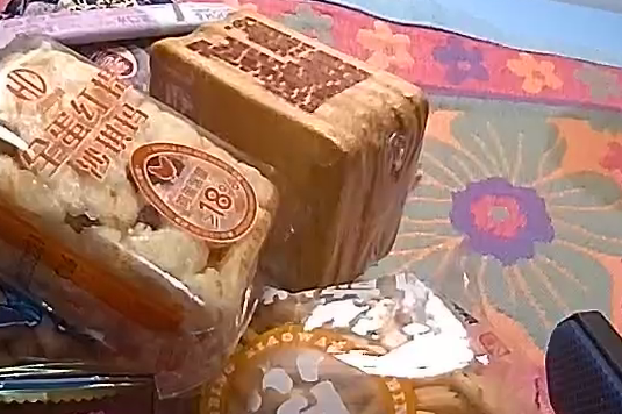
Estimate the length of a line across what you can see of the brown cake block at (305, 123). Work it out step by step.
Physical span ≈ 8.2 cm
Opposite edges: (241, 14), (384, 258)
Apparent span = √((384 − 241)² + (258 − 14)²) = 283 px
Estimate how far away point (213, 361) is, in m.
0.142
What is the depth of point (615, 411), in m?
0.084
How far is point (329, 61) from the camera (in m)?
0.194
